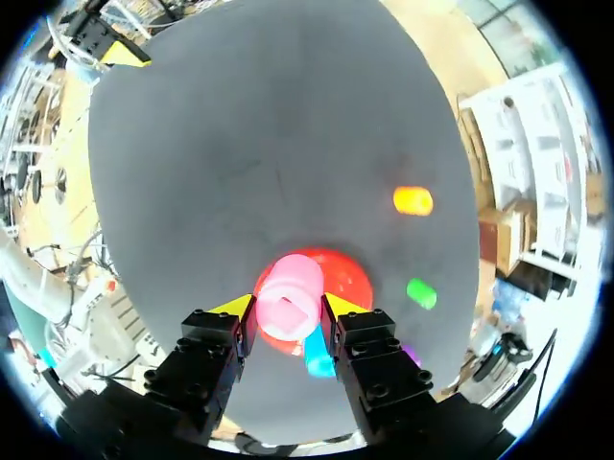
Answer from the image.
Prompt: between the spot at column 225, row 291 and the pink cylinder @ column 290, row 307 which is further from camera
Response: spot at column 225, row 291

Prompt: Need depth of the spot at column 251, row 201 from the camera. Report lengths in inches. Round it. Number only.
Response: 10

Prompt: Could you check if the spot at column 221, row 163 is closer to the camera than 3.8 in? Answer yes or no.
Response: no

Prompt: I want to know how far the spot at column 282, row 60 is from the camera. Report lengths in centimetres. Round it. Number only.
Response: 22

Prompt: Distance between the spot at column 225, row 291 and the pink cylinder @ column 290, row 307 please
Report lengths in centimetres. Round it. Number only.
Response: 20

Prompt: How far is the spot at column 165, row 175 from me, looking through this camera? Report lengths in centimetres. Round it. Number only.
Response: 24

